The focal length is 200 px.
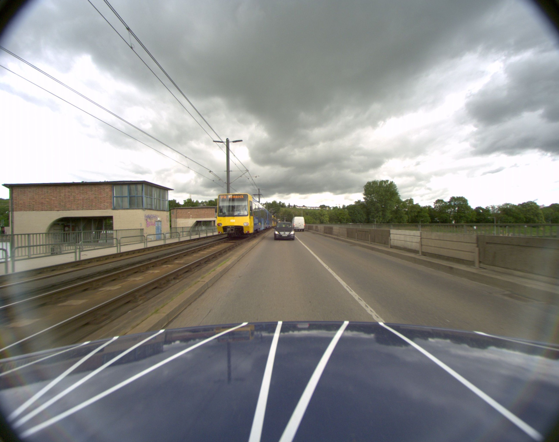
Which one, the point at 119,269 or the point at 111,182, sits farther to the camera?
the point at 111,182

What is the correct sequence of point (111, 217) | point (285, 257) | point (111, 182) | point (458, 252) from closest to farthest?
1. point (458, 252)
2. point (285, 257)
3. point (111, 182)
4. point (111, 217)

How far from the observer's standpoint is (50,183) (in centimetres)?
1719

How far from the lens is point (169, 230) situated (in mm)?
21218

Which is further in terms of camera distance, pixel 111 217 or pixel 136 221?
pixel 111 217

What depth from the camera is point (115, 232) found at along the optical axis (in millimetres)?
17396

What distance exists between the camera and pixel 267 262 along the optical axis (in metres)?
8.13

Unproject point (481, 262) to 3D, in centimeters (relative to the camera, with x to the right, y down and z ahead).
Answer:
(520, 102, 508)

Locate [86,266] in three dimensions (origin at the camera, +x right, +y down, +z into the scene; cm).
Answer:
(-746, 166, 753)

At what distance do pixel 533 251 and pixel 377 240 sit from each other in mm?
6694

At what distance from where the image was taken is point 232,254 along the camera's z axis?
988 centimetres

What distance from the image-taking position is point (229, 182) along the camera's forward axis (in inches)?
760

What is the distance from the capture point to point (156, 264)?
6.72m

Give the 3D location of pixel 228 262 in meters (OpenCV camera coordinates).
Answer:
(-1.96, 1.47, 7.35)

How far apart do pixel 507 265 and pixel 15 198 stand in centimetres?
3188

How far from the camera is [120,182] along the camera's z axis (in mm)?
17107

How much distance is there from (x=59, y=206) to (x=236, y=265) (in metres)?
20.8

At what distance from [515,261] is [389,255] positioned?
4.36 metres

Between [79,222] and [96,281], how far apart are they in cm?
2157

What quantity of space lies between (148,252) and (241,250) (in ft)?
17.5

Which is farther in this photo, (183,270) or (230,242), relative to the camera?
(230,242)

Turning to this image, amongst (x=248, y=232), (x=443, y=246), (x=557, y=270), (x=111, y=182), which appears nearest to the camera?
(x=557, y=270)

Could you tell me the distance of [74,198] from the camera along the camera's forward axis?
1746 cm
